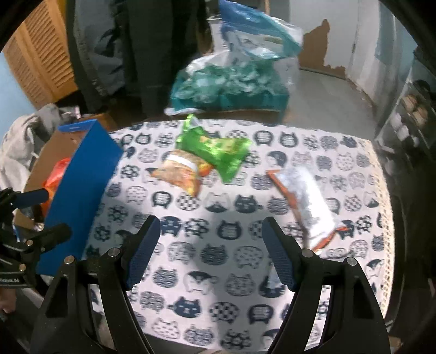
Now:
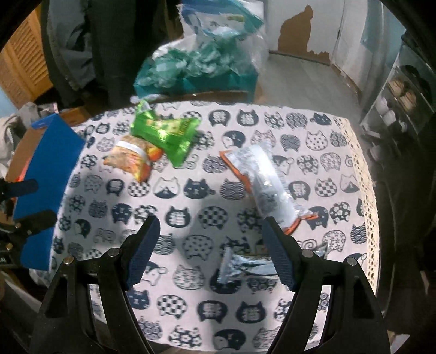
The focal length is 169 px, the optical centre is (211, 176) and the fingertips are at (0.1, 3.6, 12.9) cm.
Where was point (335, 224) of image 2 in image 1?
[359, 235]
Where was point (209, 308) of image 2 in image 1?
[258, 312]
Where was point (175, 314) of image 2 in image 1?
[227, 319]
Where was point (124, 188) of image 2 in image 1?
[172, 200]
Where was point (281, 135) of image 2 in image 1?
[316, 156]
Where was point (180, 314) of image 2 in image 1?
[232, 319]
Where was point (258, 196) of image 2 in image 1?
[305, 212]
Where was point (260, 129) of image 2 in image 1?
[299, 150]
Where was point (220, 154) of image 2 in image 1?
[266, 172]
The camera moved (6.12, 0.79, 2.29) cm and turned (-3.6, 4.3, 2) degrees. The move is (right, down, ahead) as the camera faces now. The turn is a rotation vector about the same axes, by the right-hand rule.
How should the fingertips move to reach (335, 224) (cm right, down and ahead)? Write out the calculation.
Match in image 1: (359, 235)
Lens distortion: too large to triangulate
Depth ≈ 19.9 cm
Right of the camera ≈ 19.1 cm
Down from the camera ≈ 7.4 cm
Offset = (right, down, depth) − fingertips = (19.1, 7.4, 19.9) − (0.1, 3.6, 12.9) = (19.0, 3.8, 7.0) cm
Is that point where the fingertips would close? no
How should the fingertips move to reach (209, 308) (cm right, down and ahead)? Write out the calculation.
Match in image 1: (258, 312)
Lens distortion: too large to triangulate
Depth ≈ 16.5 cm
Right of the camera ≈ -0.3 cm
Down from the camera ≈ 16.8 cm
Offset = (right, down, depth) − fingertips = (-0.3, 16.8, 16.5) − (0.1, 3.6, 12.9) = (-0.4, 13.2, 3.6) cm
Is that point where the fingertips would close? no
